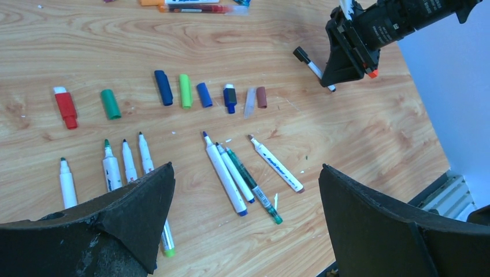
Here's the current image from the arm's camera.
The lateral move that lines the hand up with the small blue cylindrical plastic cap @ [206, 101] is fifty-three millimetres to the left.
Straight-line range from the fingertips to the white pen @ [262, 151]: one hundred ninety-one millimetres.
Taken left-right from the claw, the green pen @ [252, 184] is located five millimetres to the right.
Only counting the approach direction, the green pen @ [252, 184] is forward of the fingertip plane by seventy-five millimetres.
